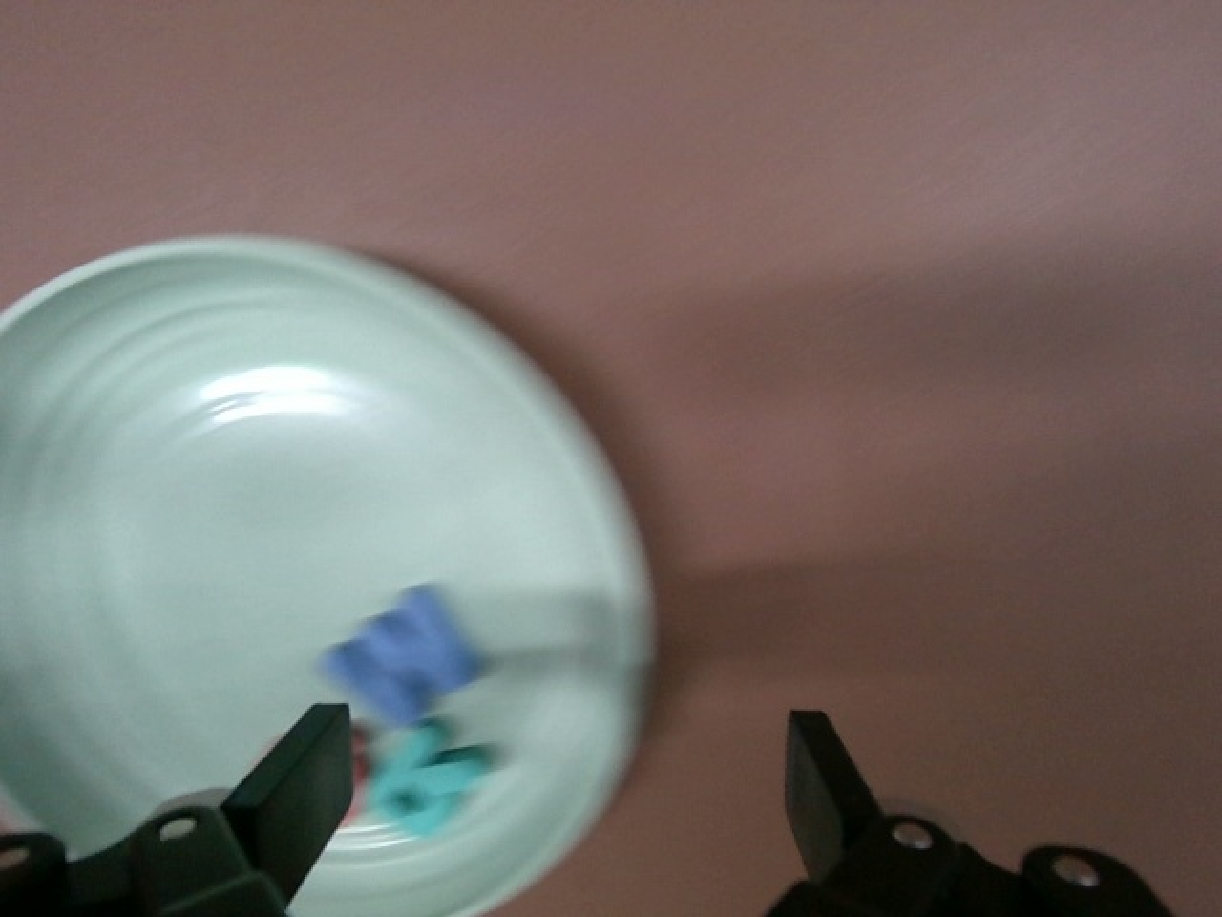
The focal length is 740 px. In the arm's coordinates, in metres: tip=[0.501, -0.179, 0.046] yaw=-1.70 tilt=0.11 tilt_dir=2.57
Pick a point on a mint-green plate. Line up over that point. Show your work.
Mint-green plate: at (117, 480)
Where the gripper would land: (586, 664)
Error right in the image ≈ -0.136 m
Error up in the image ≈ 0.051 m
Image right, in the arm's axes = (cos(yaw), sin(yaw)) = (cos(-1.70), sin(-1.70)) = (-0.129, -0.992)
Image up, in the arm's axes = (-sin(yaw), cos(yaw)) = (0.992, -0.129)
Move = error right × image right + error up × image up = -0.136 × (-0.129, -0.992) + 0.051 × (0.992, -0.129) = (0.068, 0.128) m
Goal = tip + move = (0.501, -0.179) + (0.068, 0.128) = (0.569, -0.051) m
Distance to move = √(0.068² + 0.128²) = 0.145 m
Lined up to begin with (within 0.02 m)? 0.145 ≥ 0.02, so no
